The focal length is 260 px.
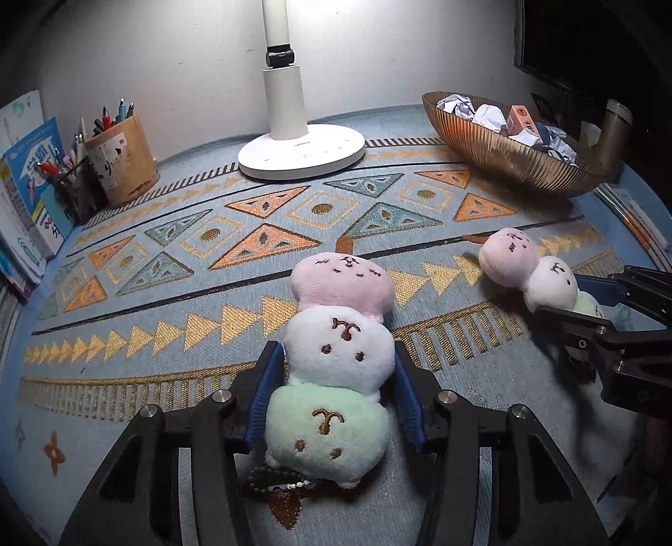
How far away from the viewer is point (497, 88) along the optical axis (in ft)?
1.064

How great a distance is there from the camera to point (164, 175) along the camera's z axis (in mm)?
318

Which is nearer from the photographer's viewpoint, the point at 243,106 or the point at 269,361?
the point at 269,361

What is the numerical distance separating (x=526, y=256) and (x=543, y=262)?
17 mm

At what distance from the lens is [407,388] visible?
0.279 feet

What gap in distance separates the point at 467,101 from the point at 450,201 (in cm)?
17.5

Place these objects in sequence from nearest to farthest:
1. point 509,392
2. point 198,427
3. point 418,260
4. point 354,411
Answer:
point 198,427 < point 354,411 < point 509,392 < point 418,260

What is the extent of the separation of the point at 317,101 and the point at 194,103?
0.631 feet

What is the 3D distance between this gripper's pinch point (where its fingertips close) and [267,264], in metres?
0.080

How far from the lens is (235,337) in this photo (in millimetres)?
141

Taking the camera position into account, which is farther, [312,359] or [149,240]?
[149,240]

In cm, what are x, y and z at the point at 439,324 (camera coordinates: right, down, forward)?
(6.1, 2.5, 13.8)

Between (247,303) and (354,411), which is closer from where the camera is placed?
(354,411)

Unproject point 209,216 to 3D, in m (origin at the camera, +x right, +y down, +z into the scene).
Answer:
(-0.120, -0.062, 0.224)

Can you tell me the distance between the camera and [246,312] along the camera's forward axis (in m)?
0.153

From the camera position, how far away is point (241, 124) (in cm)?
33.1

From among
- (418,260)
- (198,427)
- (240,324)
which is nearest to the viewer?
(198,427)

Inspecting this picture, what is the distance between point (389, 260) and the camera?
174mm

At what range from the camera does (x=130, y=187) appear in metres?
0.266

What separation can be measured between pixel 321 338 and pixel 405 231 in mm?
126

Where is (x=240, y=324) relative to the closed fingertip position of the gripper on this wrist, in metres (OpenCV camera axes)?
(-0.055, -0.009, 0.017)

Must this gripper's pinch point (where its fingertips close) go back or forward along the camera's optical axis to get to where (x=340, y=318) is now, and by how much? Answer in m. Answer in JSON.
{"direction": "back", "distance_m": 0.024}

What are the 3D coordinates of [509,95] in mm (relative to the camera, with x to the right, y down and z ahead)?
(365, -383, 334)

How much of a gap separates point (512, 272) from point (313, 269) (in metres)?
0.114

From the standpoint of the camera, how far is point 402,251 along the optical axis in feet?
0.584

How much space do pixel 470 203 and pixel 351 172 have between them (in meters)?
0.127

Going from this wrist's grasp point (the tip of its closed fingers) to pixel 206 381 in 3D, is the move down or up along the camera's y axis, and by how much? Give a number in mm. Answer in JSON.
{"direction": "down", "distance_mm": 21}
